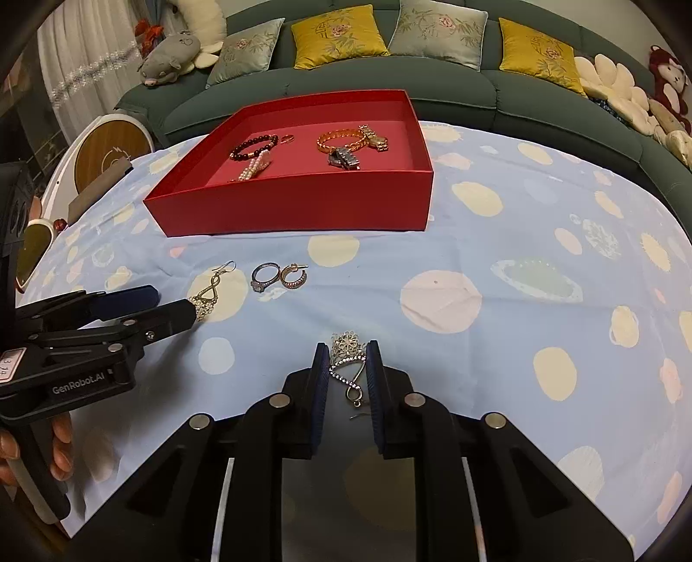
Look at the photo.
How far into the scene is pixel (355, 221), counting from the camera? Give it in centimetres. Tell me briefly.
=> About 18.3 cm from the camera.
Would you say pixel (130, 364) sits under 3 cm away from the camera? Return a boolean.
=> False
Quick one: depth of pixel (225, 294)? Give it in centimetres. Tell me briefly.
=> Looks like 17.0 cm.
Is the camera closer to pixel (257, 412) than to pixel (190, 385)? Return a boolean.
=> True
